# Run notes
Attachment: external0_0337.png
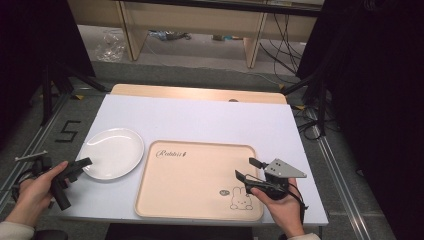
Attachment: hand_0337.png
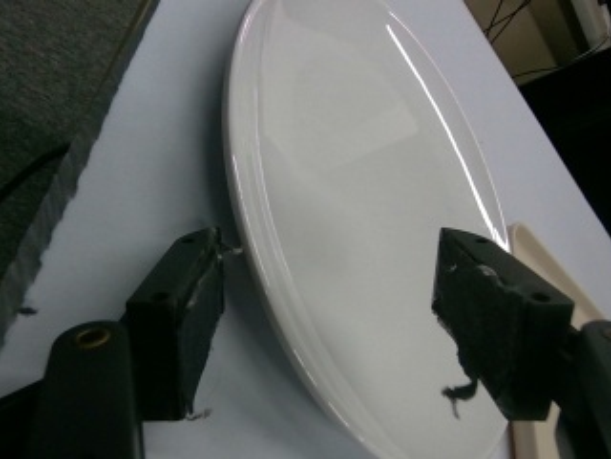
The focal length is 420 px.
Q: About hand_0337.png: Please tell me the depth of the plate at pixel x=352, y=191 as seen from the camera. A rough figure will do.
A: Approx. 18 cm.
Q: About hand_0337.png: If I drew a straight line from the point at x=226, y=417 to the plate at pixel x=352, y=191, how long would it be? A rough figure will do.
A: Approx. 11 cm.
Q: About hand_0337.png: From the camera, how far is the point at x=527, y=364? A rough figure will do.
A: Approx. 7 cm.
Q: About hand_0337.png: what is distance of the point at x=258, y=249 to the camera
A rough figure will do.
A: Approx. 10 cm.
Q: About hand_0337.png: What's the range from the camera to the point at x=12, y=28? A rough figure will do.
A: Approx. 70 cm.
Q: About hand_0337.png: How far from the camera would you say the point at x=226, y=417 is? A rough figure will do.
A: Approx. 10 cm.
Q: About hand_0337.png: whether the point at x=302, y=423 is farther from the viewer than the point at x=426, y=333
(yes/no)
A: No.
